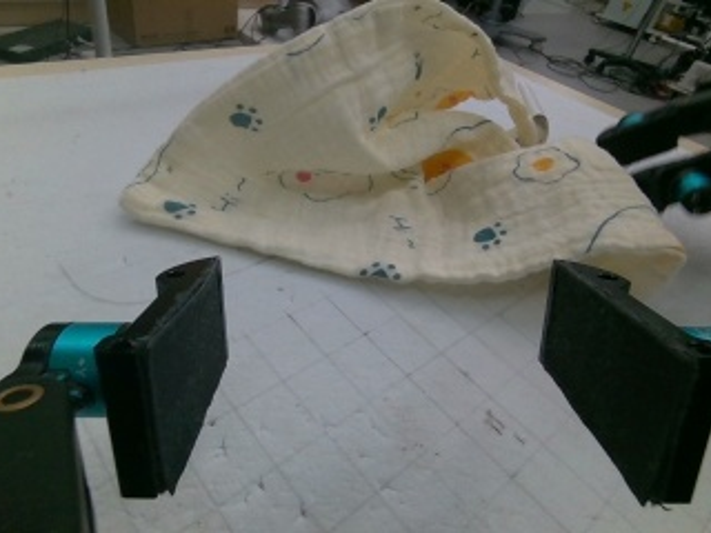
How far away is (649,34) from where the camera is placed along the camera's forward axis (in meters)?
4.118

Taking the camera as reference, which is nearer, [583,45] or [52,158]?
[52,158]

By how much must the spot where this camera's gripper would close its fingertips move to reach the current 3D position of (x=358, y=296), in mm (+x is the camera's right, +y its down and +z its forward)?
(-5, 6, 91)

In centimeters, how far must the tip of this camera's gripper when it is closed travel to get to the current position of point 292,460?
6.6

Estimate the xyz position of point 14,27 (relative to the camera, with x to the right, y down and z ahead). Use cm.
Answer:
(-142.4, -99.8, 193.1)

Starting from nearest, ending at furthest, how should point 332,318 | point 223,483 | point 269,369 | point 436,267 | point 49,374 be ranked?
point 49,374
point 223,483
point 269,369
point 332,318
point 436,267

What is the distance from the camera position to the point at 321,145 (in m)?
0.231

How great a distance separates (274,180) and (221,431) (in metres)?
0.130

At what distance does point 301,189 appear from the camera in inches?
9.49

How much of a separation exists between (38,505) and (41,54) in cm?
226.0

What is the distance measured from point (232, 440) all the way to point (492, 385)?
9.6cm

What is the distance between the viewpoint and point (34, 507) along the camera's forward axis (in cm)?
4.2

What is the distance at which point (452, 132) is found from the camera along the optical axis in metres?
0.248

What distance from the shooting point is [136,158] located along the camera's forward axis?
0.826ft

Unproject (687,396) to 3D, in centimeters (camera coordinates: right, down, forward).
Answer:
(4.3, 1.7, 6.4)

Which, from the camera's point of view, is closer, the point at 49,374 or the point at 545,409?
the point at 49,374

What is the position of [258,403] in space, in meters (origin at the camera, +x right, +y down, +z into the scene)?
(-0.032, 0.045, 0.156)

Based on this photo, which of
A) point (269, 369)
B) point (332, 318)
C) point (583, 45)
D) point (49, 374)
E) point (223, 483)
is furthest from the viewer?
point (583, 45)

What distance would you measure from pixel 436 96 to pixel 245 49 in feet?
0.792

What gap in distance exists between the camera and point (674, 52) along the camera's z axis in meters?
3.561

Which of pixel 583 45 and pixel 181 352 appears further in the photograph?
pixel 583 45

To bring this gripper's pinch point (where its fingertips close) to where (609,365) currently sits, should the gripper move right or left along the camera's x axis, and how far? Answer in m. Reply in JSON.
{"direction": "right", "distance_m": 0.036}

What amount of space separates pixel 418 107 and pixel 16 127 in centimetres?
21.8

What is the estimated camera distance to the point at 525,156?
0.771 feet

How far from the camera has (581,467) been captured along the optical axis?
0.163 m

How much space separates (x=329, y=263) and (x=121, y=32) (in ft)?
7.863

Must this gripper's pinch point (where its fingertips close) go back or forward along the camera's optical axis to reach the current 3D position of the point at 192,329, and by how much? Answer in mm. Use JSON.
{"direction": "back", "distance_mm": 33}
